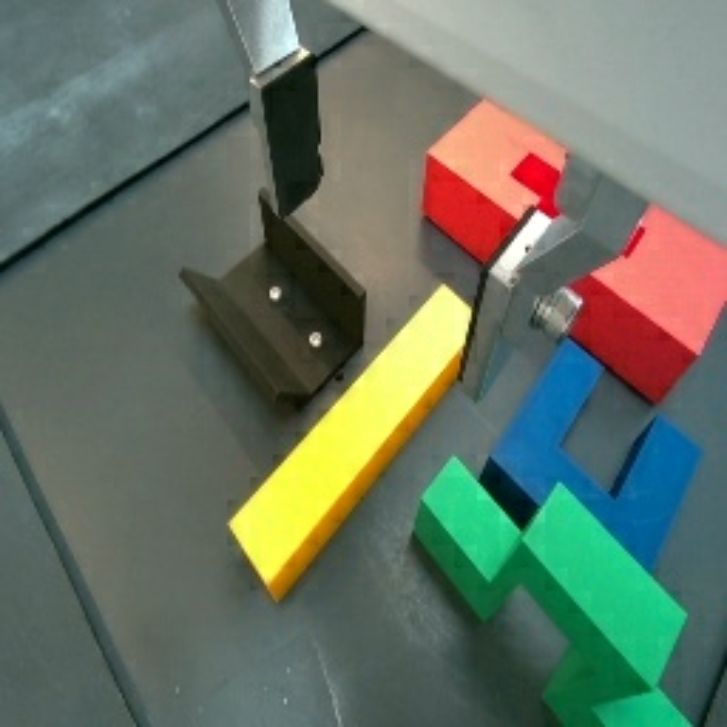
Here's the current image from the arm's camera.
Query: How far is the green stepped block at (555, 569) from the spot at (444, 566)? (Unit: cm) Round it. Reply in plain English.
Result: Measured point to point, the green stepped block at (555, 569) and the spot at (444, 566) are 10 cm apart.
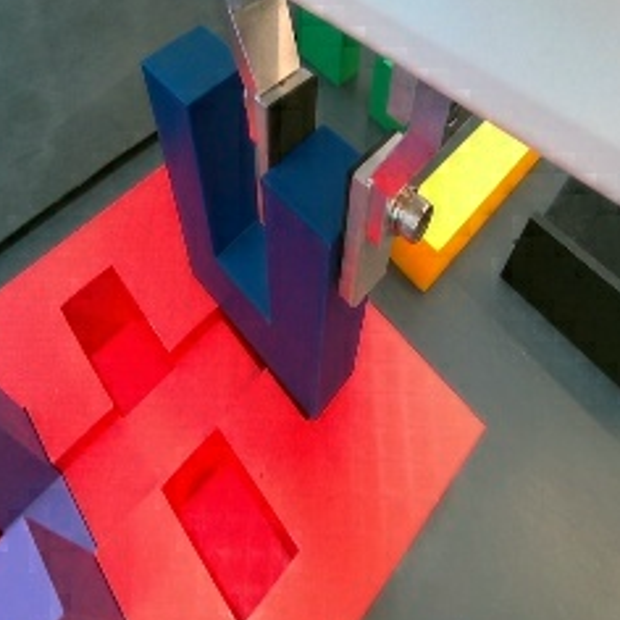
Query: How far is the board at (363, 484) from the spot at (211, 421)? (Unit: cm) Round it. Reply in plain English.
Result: Measured point to point, the board at (363, 484) and the spot at (211, 421) are 8 cm apart.
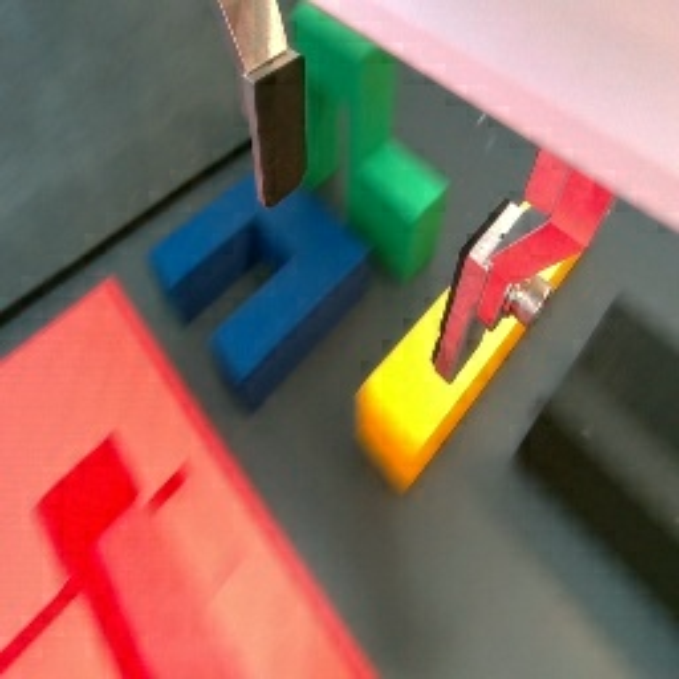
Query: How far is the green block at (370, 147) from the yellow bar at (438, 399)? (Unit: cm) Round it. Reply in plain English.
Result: Measured point to point, the green block at (370, 147) and the yellow bar at (438, 399) are 14 cm apart.
